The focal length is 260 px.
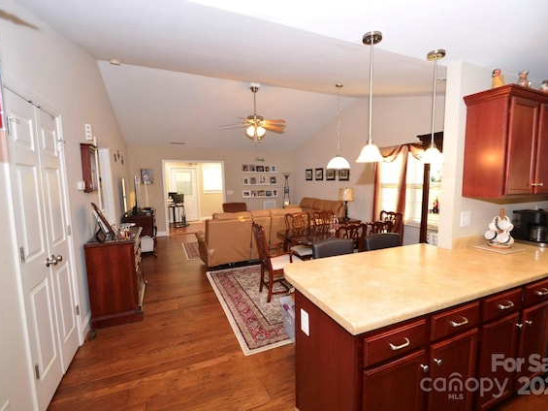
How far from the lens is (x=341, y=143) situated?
6.45 meters

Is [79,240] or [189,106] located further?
[189,106]

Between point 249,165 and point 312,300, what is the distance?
24.1 feet

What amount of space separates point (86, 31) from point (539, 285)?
4.07m

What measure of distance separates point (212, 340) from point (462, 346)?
209 cm

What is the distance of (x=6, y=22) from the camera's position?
1727 mm

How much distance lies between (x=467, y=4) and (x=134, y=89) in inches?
197

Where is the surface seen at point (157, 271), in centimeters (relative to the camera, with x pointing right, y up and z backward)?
(-199, -114, -458)

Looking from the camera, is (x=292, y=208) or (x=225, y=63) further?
(x=292, y=208)

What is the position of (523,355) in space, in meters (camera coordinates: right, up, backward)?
(1.67, -1.00, -1.72)

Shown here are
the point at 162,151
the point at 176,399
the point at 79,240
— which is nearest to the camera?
the point at 176,399

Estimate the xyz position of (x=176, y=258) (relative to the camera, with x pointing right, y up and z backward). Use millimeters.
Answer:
(-1968, -1064, -5383)

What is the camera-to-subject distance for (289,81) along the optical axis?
326 cm

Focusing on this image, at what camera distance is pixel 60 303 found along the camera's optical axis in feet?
7.31

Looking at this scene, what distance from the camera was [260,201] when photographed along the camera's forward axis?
8774mm

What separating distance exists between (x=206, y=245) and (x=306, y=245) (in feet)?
5.68

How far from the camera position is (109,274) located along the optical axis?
9.36 ft

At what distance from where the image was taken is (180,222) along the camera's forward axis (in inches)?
371

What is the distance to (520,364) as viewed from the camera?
1.74m

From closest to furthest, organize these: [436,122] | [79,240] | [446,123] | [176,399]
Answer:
[176,399] → [446,123] → [79,240] → [436,122]

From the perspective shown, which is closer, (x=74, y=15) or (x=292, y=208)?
(x=74, y=15)

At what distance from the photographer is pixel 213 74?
3197 millimetres

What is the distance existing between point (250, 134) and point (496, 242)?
12.8 feet
